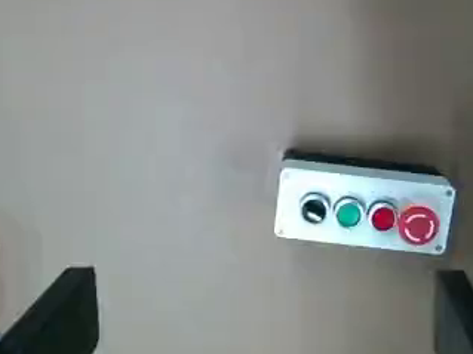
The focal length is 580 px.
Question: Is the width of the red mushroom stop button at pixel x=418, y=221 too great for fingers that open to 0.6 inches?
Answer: yes

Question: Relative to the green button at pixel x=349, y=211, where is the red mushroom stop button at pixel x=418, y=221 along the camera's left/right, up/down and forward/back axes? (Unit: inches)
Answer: 2.6 inches right, 0.3 inches down and 0.3 inches back

